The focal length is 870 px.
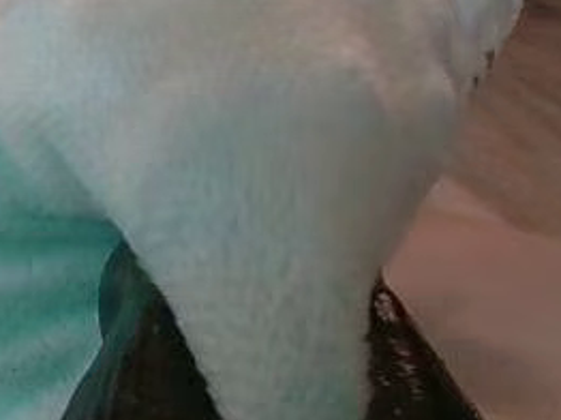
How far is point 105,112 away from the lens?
77 millimetres

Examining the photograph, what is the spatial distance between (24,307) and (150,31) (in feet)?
0.13

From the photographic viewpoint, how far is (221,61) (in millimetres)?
75

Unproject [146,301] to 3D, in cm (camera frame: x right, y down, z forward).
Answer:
(-1.0, 0.7, 6.6)

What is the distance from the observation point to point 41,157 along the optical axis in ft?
0.30

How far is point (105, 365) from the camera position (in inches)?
2.53

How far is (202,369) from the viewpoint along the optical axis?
0.06 metres

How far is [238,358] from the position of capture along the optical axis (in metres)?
0.06

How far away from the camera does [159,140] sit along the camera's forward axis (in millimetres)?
71

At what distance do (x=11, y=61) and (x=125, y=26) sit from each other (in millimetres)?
18

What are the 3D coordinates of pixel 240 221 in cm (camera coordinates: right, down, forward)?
(-0.3, 0.1, 6.6)

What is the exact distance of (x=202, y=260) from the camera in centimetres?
6.6

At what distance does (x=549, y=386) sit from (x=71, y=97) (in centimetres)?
90.4

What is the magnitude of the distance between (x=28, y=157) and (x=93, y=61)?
1.8 cm

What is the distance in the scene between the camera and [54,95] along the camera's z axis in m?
0.09

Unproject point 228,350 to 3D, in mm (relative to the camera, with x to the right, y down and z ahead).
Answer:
(-4, 10, 64)
